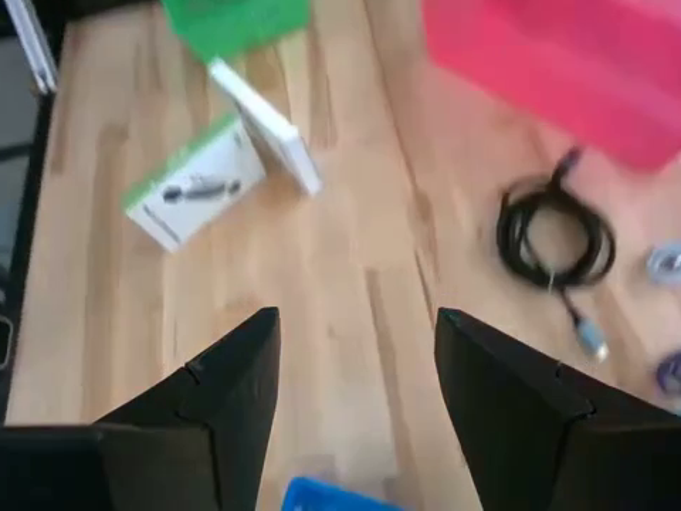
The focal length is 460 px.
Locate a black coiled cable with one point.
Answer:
(556,236)

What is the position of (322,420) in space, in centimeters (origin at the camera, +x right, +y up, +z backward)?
(-1.4, -12.4, -34.7)

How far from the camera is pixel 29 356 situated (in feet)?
1.305

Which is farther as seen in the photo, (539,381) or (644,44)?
(644,44)

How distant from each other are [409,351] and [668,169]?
10.34 inches

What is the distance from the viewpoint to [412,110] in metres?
0.445

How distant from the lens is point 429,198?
406 millimetres

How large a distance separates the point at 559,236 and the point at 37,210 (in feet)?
1.632

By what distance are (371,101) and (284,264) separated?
18.7 cm

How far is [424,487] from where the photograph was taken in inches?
12.68

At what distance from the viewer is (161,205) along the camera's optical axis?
0.363 m

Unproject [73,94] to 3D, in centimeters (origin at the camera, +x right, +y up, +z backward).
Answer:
(-31.2, 18.8, -52.0)

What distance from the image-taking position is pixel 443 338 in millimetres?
101

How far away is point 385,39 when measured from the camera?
1.594 ft

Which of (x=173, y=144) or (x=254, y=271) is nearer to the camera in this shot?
(x=254, y=271)

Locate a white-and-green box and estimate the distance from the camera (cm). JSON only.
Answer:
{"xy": [207, 176], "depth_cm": 37.8}

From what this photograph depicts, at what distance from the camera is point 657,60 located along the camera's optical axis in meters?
0.305

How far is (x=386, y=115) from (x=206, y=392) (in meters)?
0.416

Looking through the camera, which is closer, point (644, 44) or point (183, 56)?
point (644, 44)
